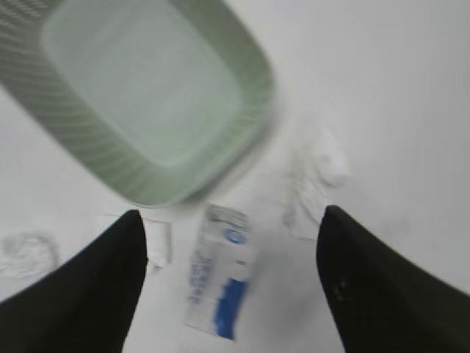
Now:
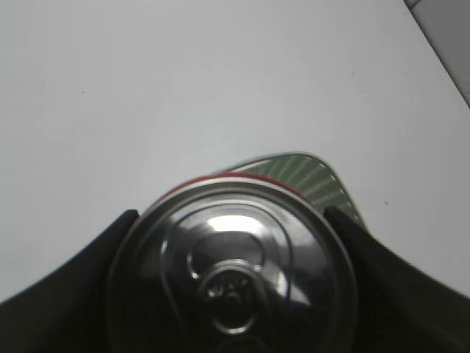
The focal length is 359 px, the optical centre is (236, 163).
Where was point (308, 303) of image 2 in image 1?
moved
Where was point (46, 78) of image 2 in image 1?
out of view
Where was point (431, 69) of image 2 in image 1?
out of view
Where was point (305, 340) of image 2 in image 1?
moved
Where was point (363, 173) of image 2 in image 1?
out of view
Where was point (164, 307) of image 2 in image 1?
moved
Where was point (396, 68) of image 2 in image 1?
out of view
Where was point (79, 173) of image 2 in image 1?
out of view
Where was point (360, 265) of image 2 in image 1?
on the gripper
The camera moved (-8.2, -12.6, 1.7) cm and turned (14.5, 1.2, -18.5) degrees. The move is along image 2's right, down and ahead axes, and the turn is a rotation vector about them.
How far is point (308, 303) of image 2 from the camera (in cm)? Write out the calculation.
Match in image 1: it moved, so can't triangulate
Depth ~ 8.5 cm
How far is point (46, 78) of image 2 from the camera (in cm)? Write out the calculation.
Match in image 1: out of view, so can't triangulate
Depth ~ 36.2 cm
